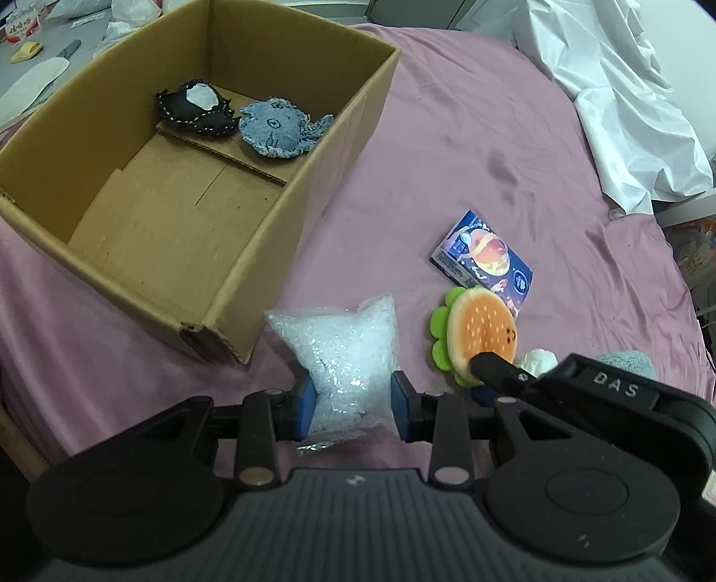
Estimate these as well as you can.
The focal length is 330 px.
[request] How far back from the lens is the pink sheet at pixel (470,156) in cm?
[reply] 25.6 centimeters
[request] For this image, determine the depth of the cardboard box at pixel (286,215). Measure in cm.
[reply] 11.2 centimeters
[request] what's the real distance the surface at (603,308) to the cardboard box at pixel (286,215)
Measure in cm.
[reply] 29.8 centimeters
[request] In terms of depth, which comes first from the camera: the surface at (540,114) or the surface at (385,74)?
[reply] The surface at (385,74)
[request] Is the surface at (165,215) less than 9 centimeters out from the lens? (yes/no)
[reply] No
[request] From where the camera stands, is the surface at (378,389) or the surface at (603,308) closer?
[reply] The surface at (378,389)
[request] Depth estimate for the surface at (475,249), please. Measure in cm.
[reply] 20.3 centimeters
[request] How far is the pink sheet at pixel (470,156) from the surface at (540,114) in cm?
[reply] 21.0 centimeters
